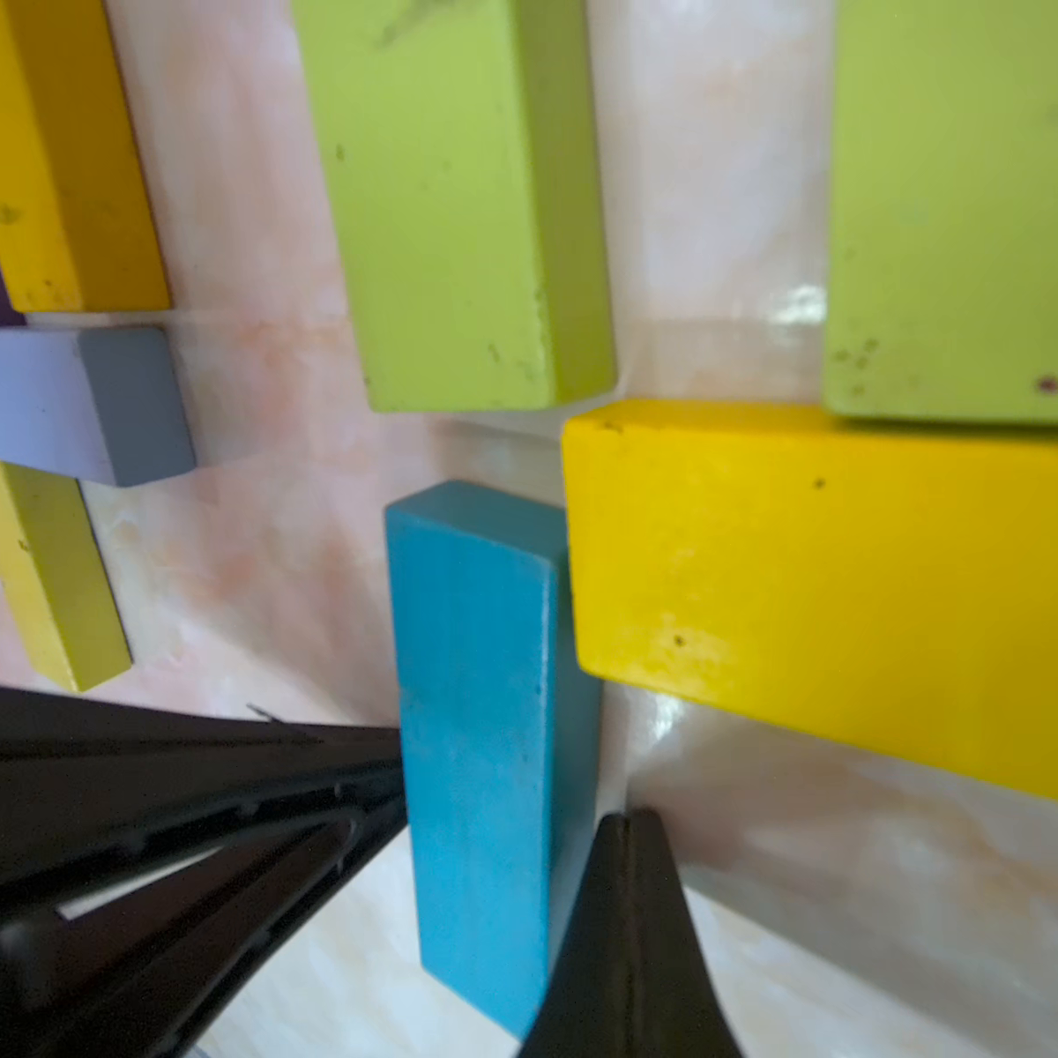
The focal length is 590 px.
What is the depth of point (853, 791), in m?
0.079
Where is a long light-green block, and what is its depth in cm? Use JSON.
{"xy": [450, 90], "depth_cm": 6.2}
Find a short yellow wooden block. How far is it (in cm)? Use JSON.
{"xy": [27, 63], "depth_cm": 9.5}
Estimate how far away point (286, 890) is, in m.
0.098
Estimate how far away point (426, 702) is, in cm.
9.0
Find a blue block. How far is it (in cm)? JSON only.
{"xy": [497, 692], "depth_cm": 8.2}
